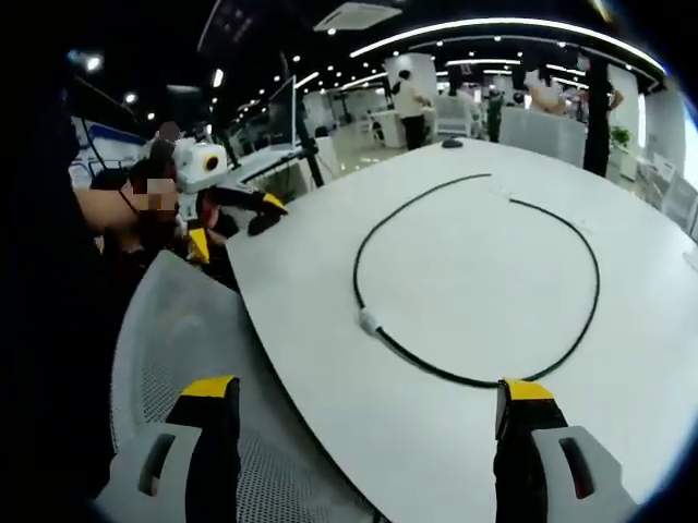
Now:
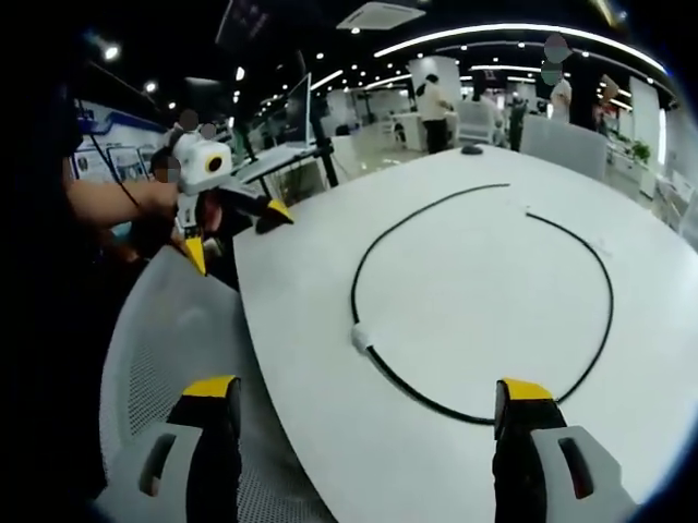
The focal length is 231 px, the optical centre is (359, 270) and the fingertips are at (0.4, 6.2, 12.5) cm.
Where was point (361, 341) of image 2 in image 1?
[370, 324]
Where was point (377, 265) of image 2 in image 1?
[375, 254]
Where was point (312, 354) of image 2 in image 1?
[322, 340]
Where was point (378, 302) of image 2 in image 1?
[378, 288]
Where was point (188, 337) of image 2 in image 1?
[194, 335]
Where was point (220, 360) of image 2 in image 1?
[226, 356]
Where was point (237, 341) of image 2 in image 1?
[241, 337]
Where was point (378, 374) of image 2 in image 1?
[391, 353]
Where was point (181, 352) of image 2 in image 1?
[188, 350]
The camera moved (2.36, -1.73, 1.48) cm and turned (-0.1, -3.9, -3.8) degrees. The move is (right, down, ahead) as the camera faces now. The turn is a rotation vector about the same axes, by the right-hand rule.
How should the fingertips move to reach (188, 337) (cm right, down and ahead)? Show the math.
In image 1: (194, 335)
Lens distortion: too large to triangulate
Depth ≈ 23.5 cm
Right of the camera ≈ -22.8 cm
Down from the camera ≈ 8.9 cm
From the fingertips = (right, down, depth) - fingertips = (-22.8, 8.9, 23.5) - (0.4, 6.2, 12.5) = (-23.2, 2.7, 11.0) cm
Would the fingertips close on that exact spot? no
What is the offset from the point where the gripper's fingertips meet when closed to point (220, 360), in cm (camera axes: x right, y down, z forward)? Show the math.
In image 1: (226, 356)
Lens distortion: too large to triangulate
Depth ≈ 25.8 cm
Right of the camera ≈ -19.0 cm
Down from the camera ≈ 12.3 cm
From the fingertips = (right, down, depth) - fingertips = (-19.0, 12.3, 25.8) - (0.4, 6.2, 12.5) = (-19.4, 6.1, 13.3) cm
Would the fingertips close on that exact spot? no
